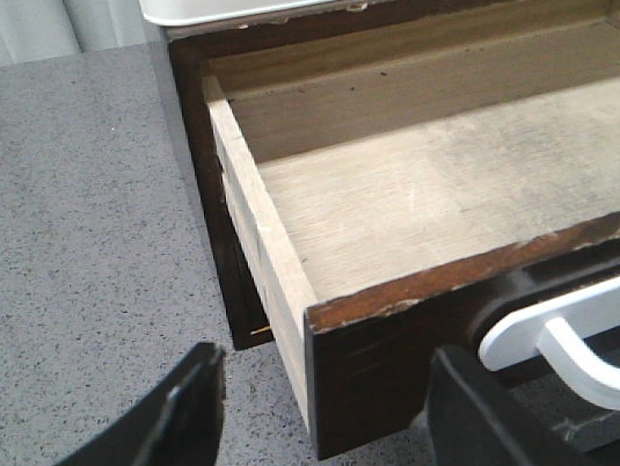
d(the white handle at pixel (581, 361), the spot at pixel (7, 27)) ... 72.4 centimetres
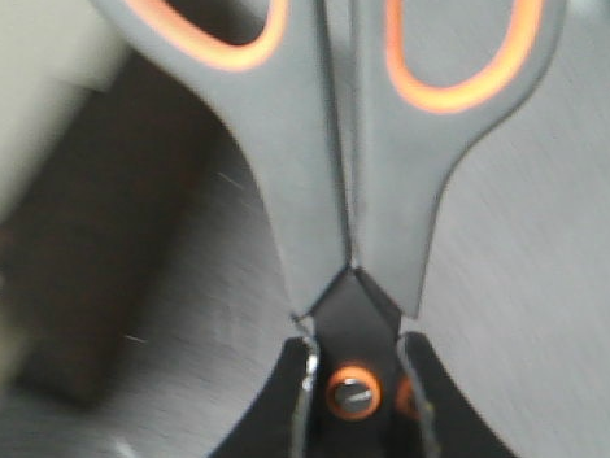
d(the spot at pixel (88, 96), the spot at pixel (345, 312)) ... 18.8 centimetres
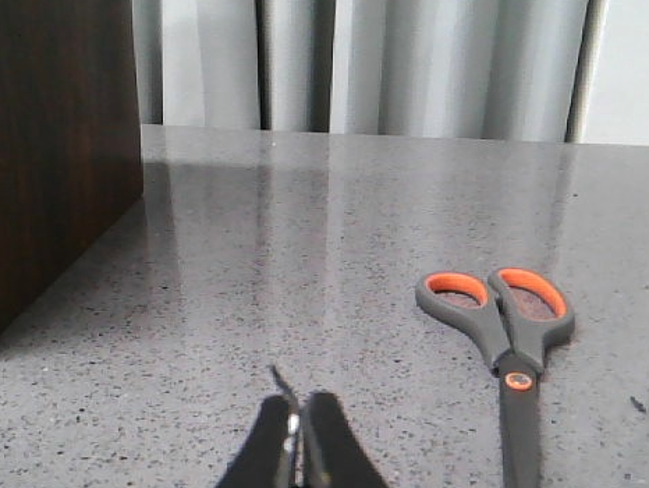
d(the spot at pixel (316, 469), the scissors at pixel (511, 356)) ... 23.9 centimetres
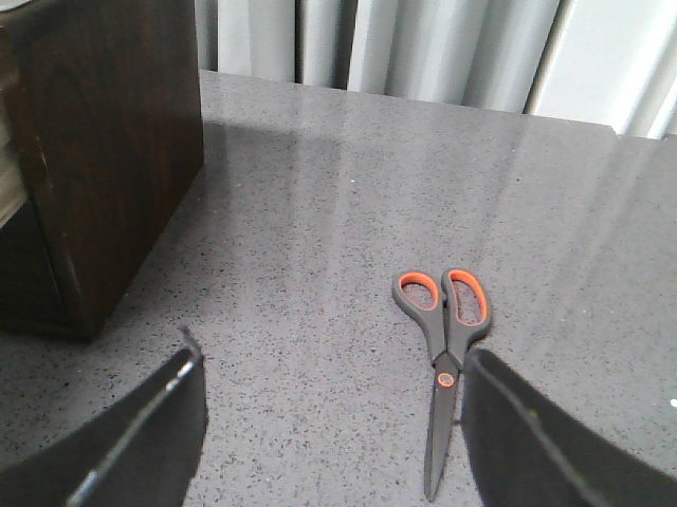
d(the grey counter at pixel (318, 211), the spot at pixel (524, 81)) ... 38.8 centimetres
